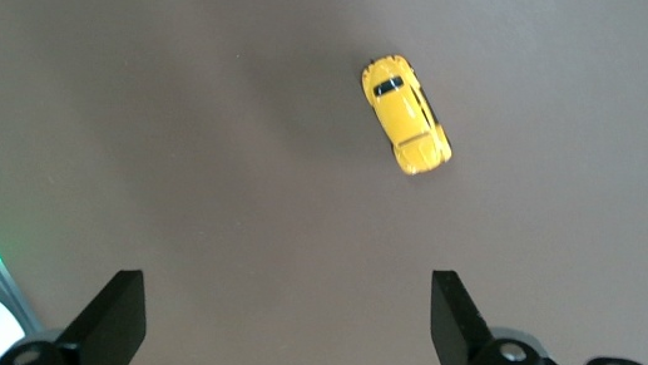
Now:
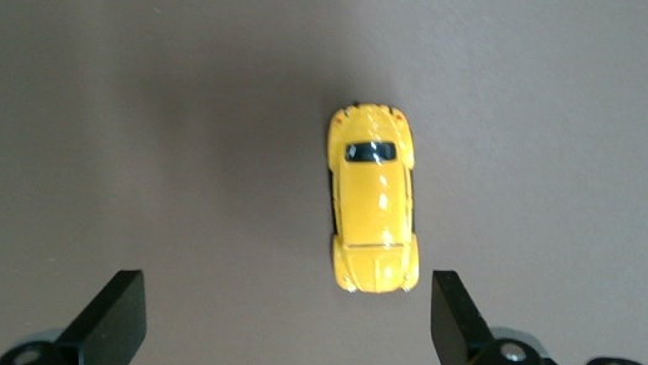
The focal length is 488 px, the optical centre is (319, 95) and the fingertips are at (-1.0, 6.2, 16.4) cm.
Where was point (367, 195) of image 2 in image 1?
[398, 112]
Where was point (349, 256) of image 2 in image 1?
[402, 152]
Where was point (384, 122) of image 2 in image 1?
[391, 66]
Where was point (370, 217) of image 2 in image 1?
[405, 124]
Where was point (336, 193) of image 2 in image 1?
[380, 118]
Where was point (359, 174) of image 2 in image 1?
[388, 102]
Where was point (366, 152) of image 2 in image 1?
[388, 86]
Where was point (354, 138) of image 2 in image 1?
[377, 82]
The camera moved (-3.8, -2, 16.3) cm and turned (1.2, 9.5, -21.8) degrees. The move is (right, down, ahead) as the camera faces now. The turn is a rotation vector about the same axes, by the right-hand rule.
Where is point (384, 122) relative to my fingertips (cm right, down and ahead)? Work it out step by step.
Match in image 1: (391, 66)
Lens distortion: small
Corrected for the turn = (391, 66) rotated by (-1.2, -9.5, 21.8) degrees = (315, 90)
Shift in x = 315 − 384 = -69 px
Pixels from centre = 315 − 319 = -4 px
Depth = (focal length × move right − pixels from centre × move ahead) ÷ shift = (488 × (-3.8) − (-4) × 16.3) ÷ (-69) = (-1854.4 − (-65.2)) ÷ (-69) = -1789.2 ÷ (-69) = 25.9 cm
Right of the camera = (x − centre x) × depth ÷ focal length = (384 − 319) × 25.9 ÷ 488 = 3.4 cm
Down from the camera = (y − centre y) × depth ÷ focal length = (122 − 95) × 25.9 ÷ 488 = 1.4 cm
From the fingertips = (right, down, depth) − fingertips = (3.4, 1.4, 25.9) − (-1.0, 6.2, 16.4) = (4.4, -4.8, 9.5) cm
Between the fingers? no
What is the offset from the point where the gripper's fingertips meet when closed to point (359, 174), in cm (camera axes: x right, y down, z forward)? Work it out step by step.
Match in image 1: (388, 102)
Lens distortion: small
Corrected for the turn = (388, 102) rotated by (-1.2, -9.5, 21.8) degrees = (299, 122)
Shift in x = 299 − 359 = -60 px
Pixels from centre = 299 − 319 = -20 px
Depth = (focal length × move right − pixels from centre × move ahead) ÷ shift = (488 × (-3.8) − (-20) × 16.3) ÷ (-60) = (-1854.4 − (-326)) ÷ (-60) = -1528.4 ÷ (-60) = 25.5 cm
Right of the camera = (x − centre x) × depth ÷ focal length = (359 − 319) × 25.5 ÷ 488 = 2.1 cm
Down from the camera = (y − centre y) × depth ÷ focal length = (174 − 95) × 25.5 ÷ 488 = 4.1 cm
From the fingertips = (right, down, depth) − fingertips = (2.1, 4.1, 25.5) − (-1.0, 6.2, 16.4) = (3.1, -2.1, 9.1) cm
Between the fingers? no
